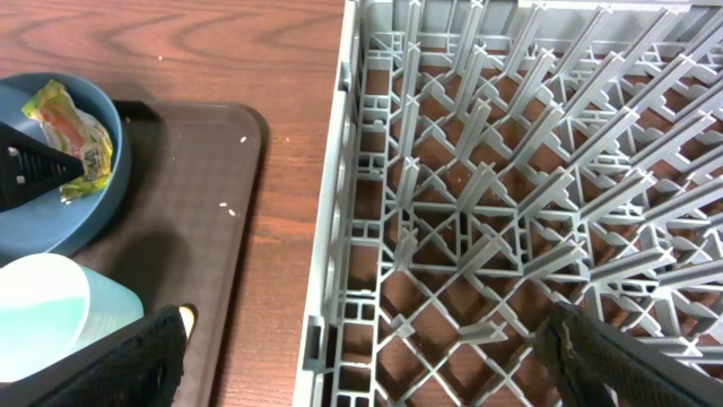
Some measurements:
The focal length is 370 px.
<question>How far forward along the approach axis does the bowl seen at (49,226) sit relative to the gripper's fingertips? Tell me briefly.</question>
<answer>Around 8.7 inches to go.</answer>
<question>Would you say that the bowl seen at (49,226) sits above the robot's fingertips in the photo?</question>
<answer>Yes.</answer>
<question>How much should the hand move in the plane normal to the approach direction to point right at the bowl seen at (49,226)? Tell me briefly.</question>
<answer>You'd move 11.3 inches to the left and 3.5 inches down.</answer>
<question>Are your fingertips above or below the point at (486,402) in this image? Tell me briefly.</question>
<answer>In the image, the fingertips are above the point at (486,402).</answer>
